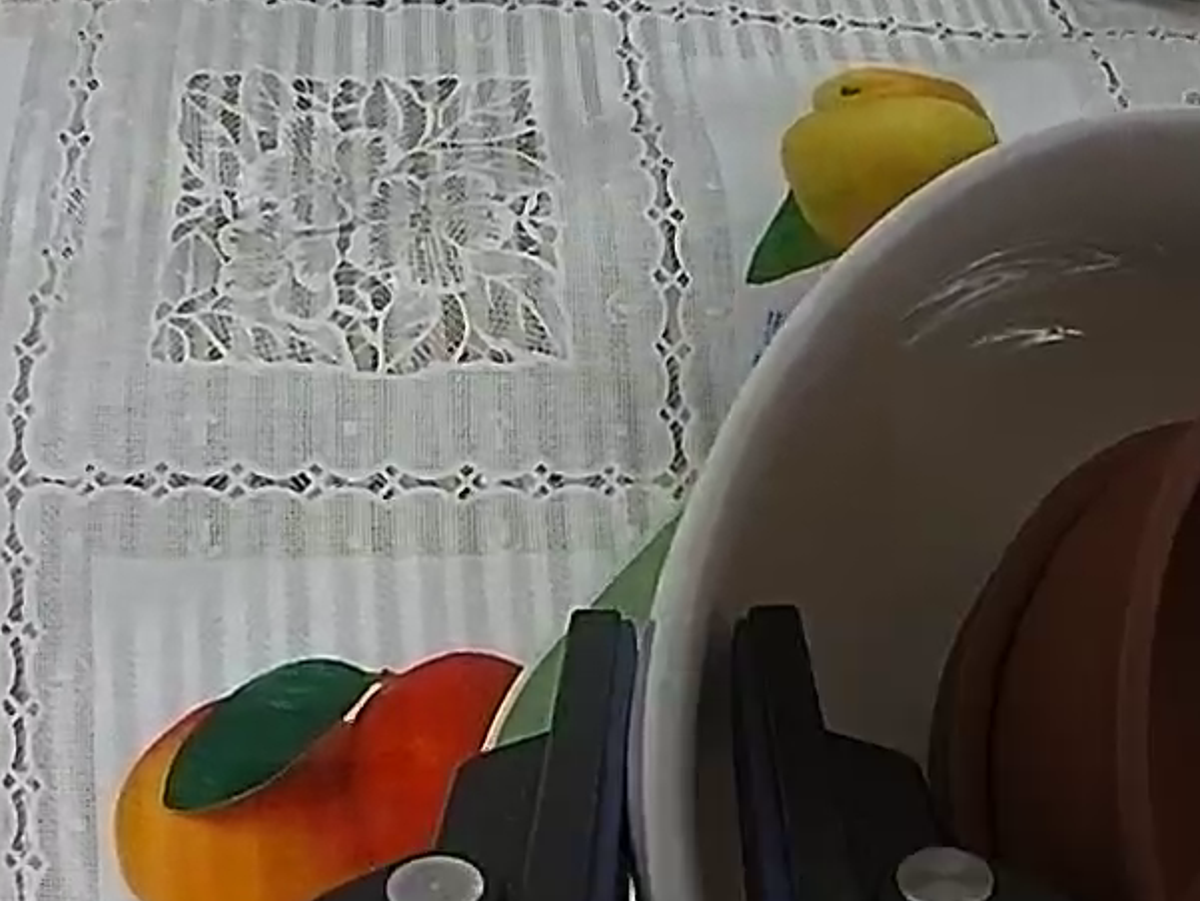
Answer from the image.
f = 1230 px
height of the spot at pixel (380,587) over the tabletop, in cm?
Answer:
about 0.0 cm
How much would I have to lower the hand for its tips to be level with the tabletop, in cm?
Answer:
about 8.3 cm
